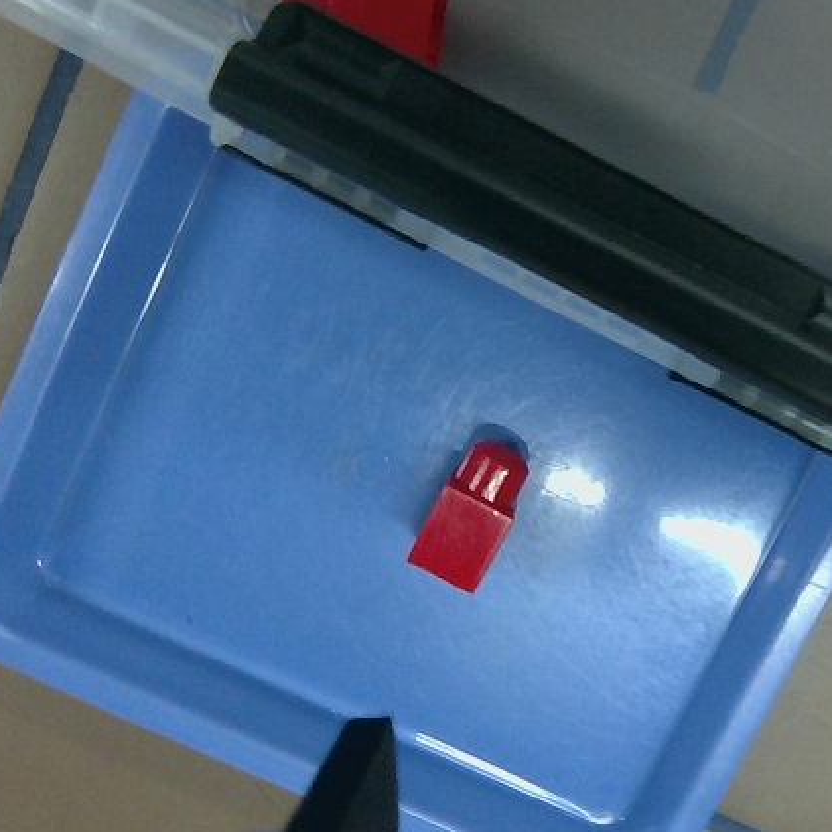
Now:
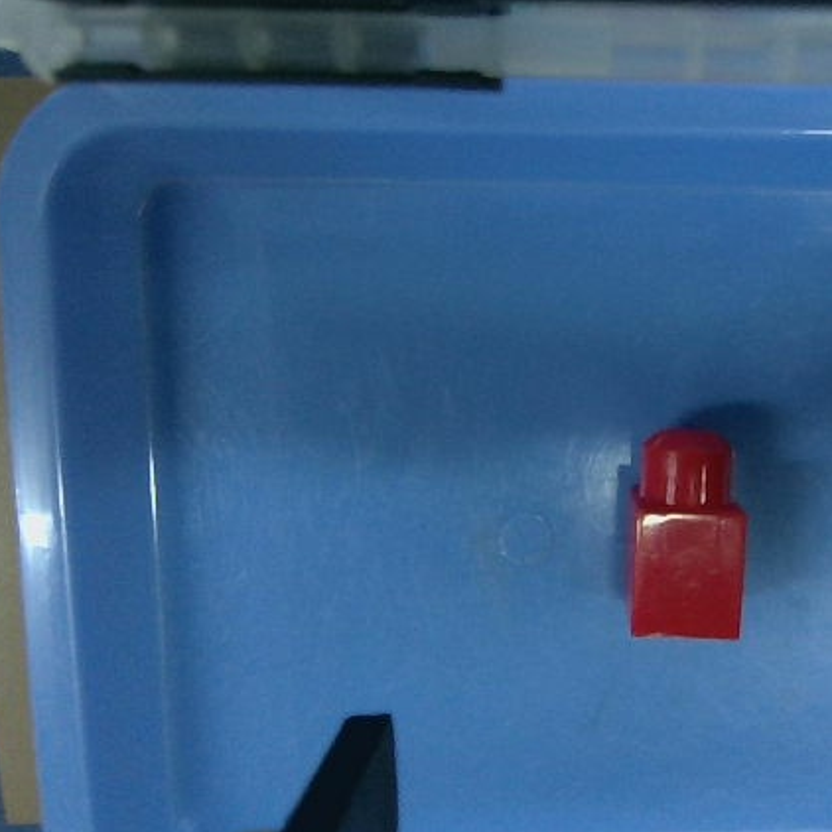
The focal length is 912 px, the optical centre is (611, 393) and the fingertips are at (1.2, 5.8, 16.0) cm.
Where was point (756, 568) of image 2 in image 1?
[509, 557]
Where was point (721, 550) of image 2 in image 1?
[488, 533]
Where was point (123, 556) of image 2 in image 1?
[102, 349]
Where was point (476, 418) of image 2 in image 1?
[376, 376]
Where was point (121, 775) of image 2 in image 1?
[29, 491]
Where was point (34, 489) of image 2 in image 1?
[68, 275]
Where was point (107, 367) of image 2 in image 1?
[153, 222]
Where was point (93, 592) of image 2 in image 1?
[73, 361]
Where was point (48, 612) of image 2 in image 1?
[39, 358]
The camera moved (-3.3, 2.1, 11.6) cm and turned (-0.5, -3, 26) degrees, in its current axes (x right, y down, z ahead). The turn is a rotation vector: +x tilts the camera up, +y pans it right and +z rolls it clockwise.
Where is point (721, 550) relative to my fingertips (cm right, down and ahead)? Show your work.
Match in image 1: (488, 533)
Lens distortion: small
Without the rotation = (488, 533) rotated by (0.5, 3, -26) degrees = (606, 554)
Parallax in x = 606 - 721 = -115 px
Pixels from centre = 606 - 611 = -5 px
Depth = (focal length * move right - pixels from centre * move ahead) / parallax = (912 * (-3.3) - (-5) * 11.6) / (-115) = (-3009.6 - (-58)) / (-115) = -2951.6 / (-115) = 25.7 cm
Right of the camera = (x - centre x) * depth / focal length = (721 - 611) * 25.7 / 912 = 3.1 cm
Down from the camera = (y - centre y) * depth / focal length = (550 - 393) * 25.7 / 912 = 4.4 cm
From the fingertips = (right, down, depth) - fingertips = (3.1, 4.4, 25.7) - (1.2, 5.8, 16.0) = (1.9, -1.4, 9.7) cm
Would the fingertips close on that exact spot? no
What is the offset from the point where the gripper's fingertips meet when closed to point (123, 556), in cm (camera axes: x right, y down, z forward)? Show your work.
Match in image 1: (102, 349)
Lens distortion: small
Without the rotation = (102, 349) rotated by (0.5, 3, -26) degrees = (191, 554)
Parallax in x = 191 - 123 = 68 px
Pixels from centre = 191 - 611 = -420 px
Depth = (focal length * move right - pixels from centre * move ahead) / parallax = (912 * (-3.3) - (-420) * 11.6) / 68 = (-3009.6 - (-4872)) / 68 = 1862.4 / 68 = 27.4 cm
Right of the camera = (x - centre x) * depth / focal length = (123 - 611) * 27.4 / 912 = -14.7 cm
Down from the camera = (y - centre y) * depth / focal length = (556 - 393) * 27.4 / 912 = 4.9 cm
From the fingertips = (right, down, depth) - fingertips = (-14.7, 4.9, 27.4) - (1.2, 5.8, 16.0) = (-15.9, -0.9, 11.4) cm
Would the fingertips close on that exact spot? no
